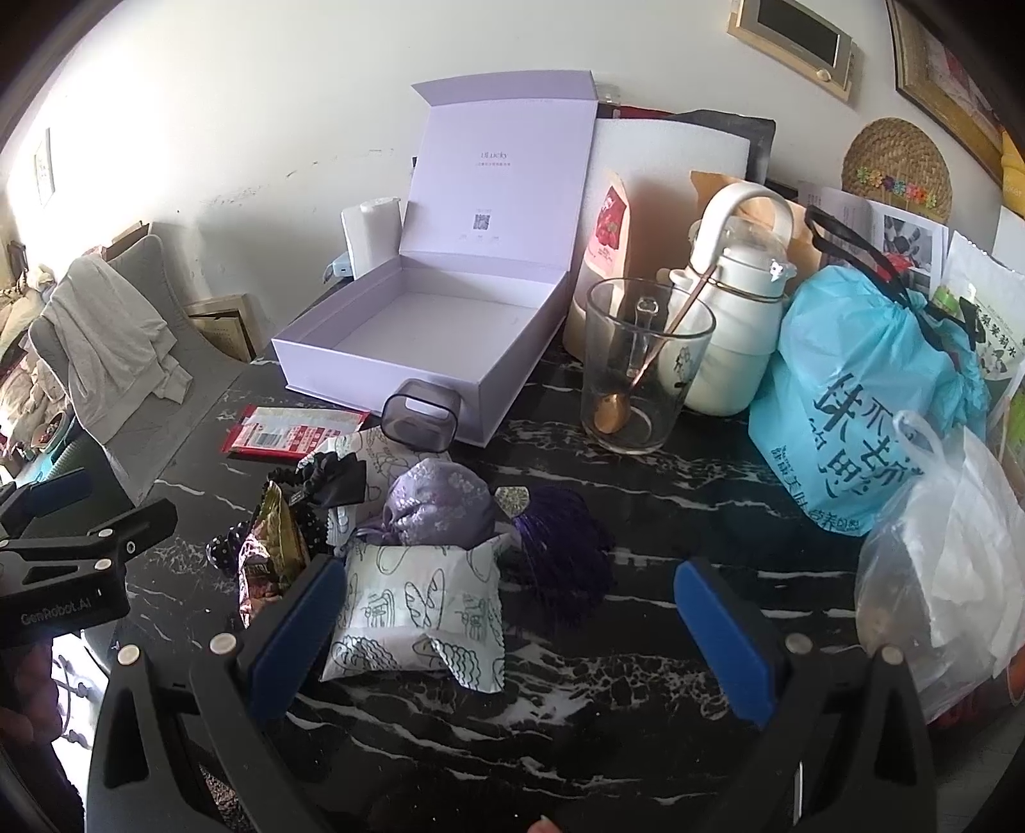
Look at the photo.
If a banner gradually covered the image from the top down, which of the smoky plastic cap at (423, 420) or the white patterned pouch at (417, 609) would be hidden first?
the smoky plastic cap
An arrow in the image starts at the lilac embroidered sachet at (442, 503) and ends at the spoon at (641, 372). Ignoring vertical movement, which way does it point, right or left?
right
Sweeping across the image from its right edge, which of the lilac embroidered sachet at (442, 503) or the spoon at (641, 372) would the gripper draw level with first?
the spoon
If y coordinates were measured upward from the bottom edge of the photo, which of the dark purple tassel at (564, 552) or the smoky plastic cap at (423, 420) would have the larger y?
the smoky plastic cap
